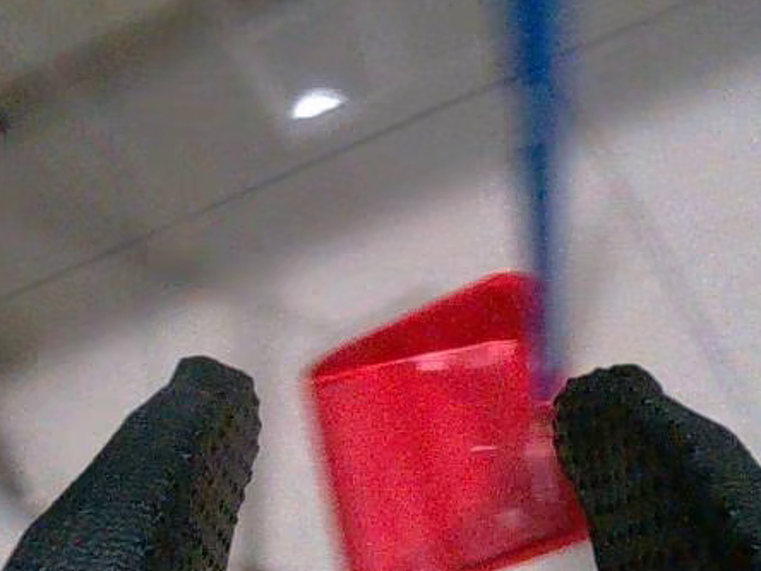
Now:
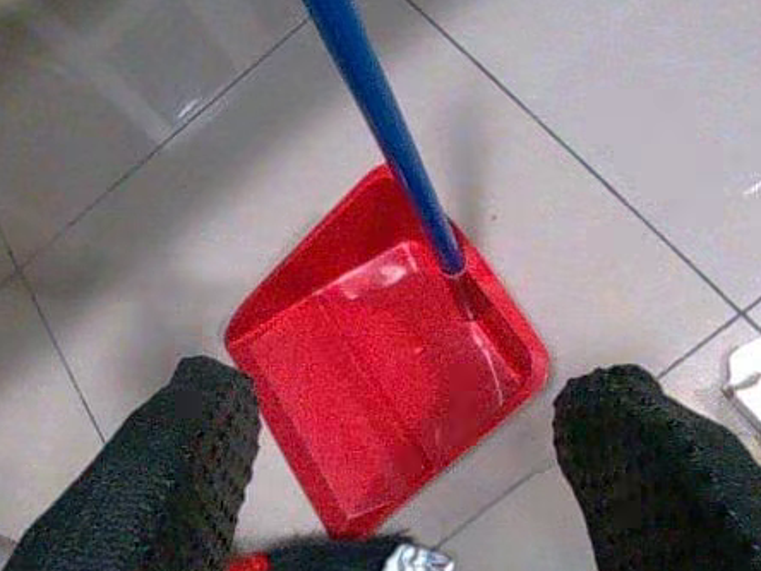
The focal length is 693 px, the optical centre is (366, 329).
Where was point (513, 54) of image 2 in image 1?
[658, 196]
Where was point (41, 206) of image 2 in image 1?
[172, 189]
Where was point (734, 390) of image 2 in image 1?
out of view
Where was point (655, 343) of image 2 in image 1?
hidden
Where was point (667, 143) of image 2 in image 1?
out of view
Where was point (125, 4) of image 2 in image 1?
[306, 26]
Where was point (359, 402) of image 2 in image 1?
[413, 478]
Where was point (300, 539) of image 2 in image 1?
out of view
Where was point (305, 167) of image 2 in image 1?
[428, 237]
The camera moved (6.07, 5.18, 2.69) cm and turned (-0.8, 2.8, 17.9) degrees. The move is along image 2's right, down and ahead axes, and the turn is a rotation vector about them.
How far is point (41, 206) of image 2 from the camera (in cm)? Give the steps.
Match in image 1: (172, 189)
Lens distortion: small
Corrected for the turn = (172, 189) rotated by (0.8, -2.8, -17.9) degrees = (99, 250)
Shift in x = 99 - 41 = 58 px
Pixels from centre = 99 - 366 = -267 px
Depth = (focal length × move right - pixels from centre × move ahead) / shift = (693 × 6.07 - (-267) × 2.69) / 58 = (4206.51 - (-718.23)) / 58 = 4924.74 / 58 = 84.9 cm
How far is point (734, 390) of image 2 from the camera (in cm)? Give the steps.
Match in image 1: out of view, so can't triangulate
Depth ≈ 55.1 cm
